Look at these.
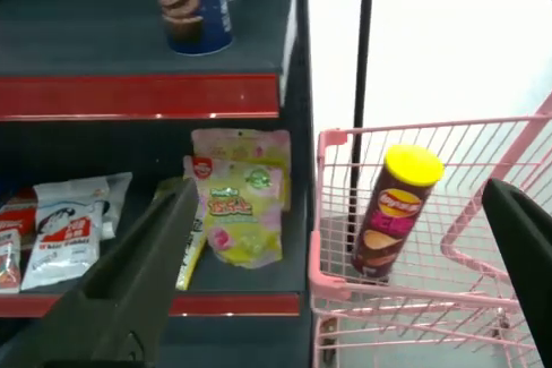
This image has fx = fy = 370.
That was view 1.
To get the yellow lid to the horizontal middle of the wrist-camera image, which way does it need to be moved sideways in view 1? left
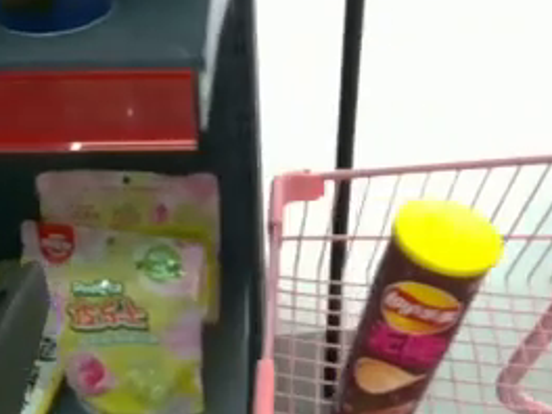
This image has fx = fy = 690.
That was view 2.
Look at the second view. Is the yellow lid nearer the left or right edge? right
